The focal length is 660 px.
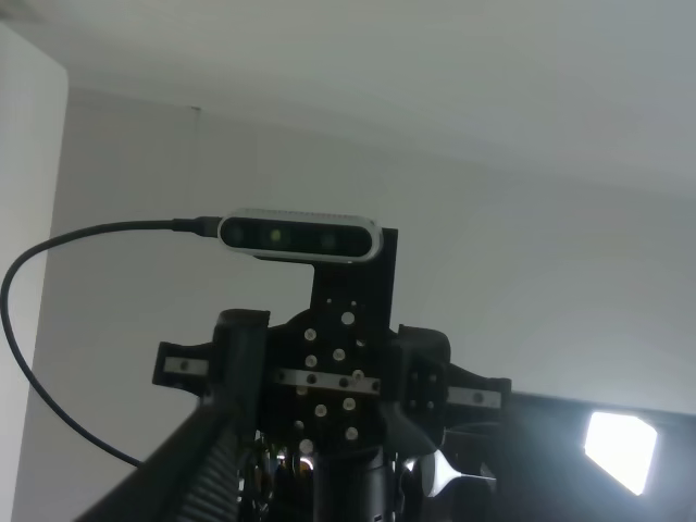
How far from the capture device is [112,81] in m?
0.746

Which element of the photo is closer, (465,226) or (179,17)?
(179,17)

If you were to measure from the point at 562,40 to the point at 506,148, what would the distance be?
0.328 metres

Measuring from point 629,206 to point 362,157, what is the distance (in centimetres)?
41.5

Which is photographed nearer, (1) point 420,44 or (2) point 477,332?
(1) point 420,44

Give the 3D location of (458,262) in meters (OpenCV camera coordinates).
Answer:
(0.159, 0.007, 0.945)

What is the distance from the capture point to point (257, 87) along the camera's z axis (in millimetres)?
714

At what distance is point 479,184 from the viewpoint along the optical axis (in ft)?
3.087

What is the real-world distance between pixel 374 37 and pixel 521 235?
492mm

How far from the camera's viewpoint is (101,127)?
814mm

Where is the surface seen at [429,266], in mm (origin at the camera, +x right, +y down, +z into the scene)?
(116, 13, 937)

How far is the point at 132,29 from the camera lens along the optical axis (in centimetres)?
58.7

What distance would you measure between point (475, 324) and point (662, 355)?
0.314 metres

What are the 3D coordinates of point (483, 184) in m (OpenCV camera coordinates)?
(0.194, -0.104, 0.942)

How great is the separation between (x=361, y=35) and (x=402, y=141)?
0.330 m

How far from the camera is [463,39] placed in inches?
21.32

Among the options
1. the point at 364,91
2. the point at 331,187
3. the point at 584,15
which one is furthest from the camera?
the point at 331,187

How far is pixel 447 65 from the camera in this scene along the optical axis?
0.598m

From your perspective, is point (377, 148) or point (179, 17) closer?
point (179, 17)

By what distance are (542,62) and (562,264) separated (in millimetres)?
473

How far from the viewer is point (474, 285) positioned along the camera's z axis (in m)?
0.953

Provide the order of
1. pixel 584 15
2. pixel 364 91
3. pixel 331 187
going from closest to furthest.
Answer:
pixel 584 15 → pixel 364 91 → pixel 331 187

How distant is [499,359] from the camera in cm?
97.0
